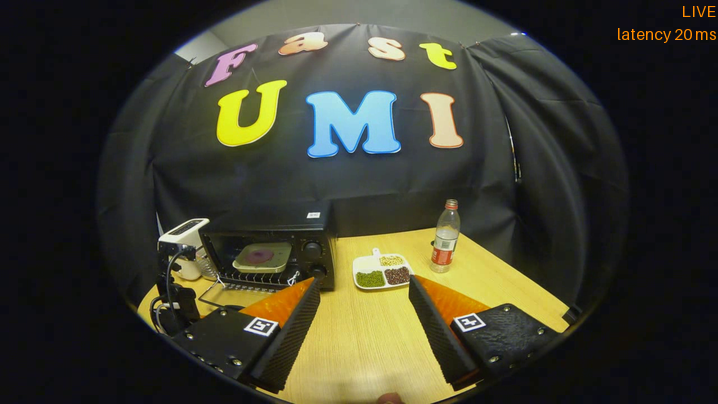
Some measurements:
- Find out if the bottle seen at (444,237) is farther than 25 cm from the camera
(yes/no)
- Yes.
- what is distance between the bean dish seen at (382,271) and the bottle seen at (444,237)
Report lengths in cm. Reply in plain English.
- It's about 18.8 cm.
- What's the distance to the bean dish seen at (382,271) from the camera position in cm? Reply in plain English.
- It's roughly 44.1 cm from the lens.
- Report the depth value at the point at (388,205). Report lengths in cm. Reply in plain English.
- 65.4 cm, roughly.
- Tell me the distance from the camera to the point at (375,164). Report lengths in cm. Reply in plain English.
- Maybe 61.3 cm.
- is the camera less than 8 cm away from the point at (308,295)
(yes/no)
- No.
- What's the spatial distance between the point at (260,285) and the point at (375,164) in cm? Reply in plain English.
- I'd say 54.8 cm.
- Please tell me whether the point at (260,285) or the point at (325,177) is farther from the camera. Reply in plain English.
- Farther: the point at (325,177)
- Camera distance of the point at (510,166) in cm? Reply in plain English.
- Its depth is about 67.5 cm.
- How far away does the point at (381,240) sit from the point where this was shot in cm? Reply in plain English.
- I'd say 65.3 cm.
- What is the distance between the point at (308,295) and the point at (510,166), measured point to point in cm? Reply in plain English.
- I get 104.5 cm.
